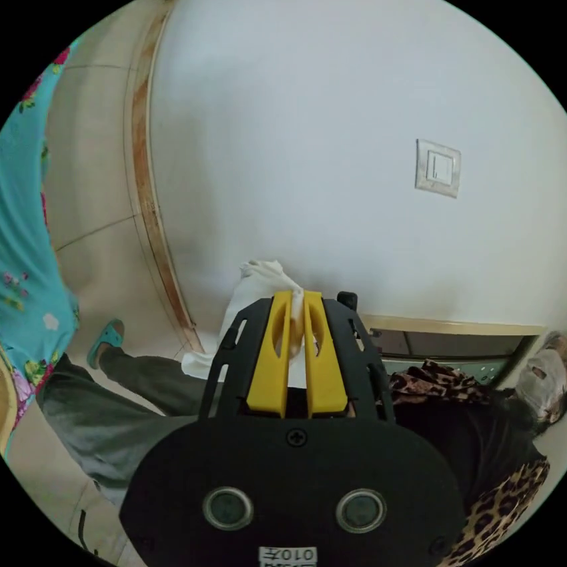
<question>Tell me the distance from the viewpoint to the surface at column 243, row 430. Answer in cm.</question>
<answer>~4.6 cm</answer>
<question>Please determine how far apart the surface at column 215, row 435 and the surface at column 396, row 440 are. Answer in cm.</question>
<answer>~5.7 cm</answer>
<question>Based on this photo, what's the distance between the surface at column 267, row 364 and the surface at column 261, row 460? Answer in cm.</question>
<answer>~4.0 cm</answer>
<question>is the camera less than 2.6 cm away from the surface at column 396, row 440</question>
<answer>no</answer>
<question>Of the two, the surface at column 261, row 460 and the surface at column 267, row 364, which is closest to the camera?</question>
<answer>the surface at column 261, row 460</answer>
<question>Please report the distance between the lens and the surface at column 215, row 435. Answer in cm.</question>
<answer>~4.3 cm</answer>
